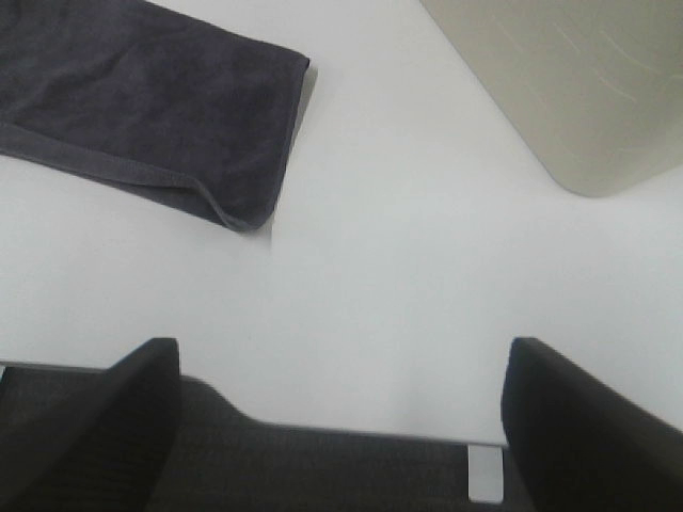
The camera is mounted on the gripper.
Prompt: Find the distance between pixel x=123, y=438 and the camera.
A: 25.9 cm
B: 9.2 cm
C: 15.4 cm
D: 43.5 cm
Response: B

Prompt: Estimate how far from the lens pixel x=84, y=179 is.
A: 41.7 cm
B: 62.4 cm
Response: A

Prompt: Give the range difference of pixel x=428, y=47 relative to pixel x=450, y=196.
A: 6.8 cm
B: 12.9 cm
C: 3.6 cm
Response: A

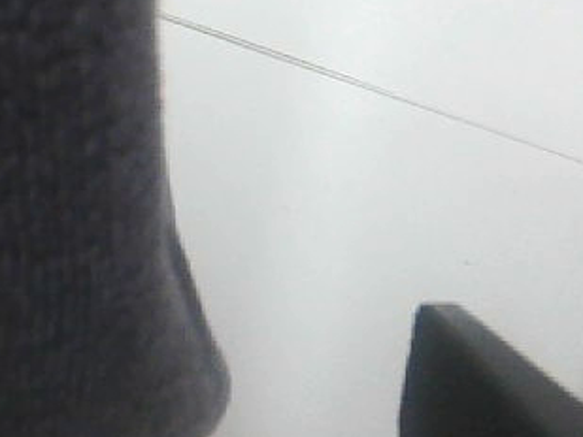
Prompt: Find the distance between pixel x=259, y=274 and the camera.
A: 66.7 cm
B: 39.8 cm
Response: B

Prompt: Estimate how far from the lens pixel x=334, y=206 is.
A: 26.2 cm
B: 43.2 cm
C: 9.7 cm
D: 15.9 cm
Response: B

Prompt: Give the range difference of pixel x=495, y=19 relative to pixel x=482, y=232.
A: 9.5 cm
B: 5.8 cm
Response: A

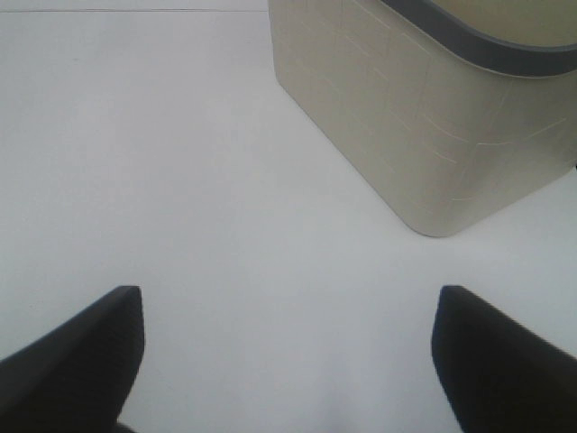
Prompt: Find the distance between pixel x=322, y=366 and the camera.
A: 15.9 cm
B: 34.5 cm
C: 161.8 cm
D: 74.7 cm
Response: B

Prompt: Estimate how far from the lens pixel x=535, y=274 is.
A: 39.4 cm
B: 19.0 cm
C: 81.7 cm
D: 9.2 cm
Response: A

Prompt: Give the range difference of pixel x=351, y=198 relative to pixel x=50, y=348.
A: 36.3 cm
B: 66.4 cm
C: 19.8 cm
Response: A

